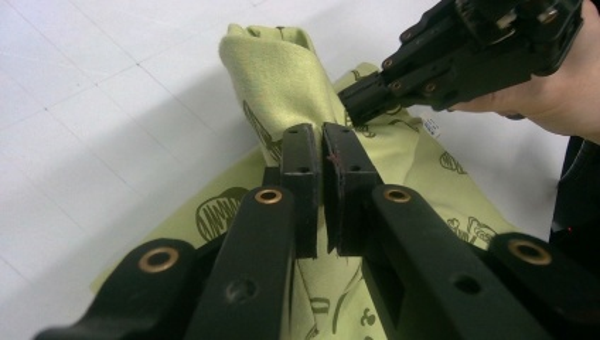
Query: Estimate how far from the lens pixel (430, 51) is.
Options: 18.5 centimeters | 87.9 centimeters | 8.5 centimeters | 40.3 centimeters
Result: 18.5 centimeters
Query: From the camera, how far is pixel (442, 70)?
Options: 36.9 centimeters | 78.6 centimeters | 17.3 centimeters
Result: 17.3 centimeters
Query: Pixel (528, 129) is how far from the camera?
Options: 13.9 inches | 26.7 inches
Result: 13.9 inches
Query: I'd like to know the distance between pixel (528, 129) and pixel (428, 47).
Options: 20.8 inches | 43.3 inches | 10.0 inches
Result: 10.0 inches
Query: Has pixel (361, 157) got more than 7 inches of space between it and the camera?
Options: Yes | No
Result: No
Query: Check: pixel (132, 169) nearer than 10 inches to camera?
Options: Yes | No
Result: Yes
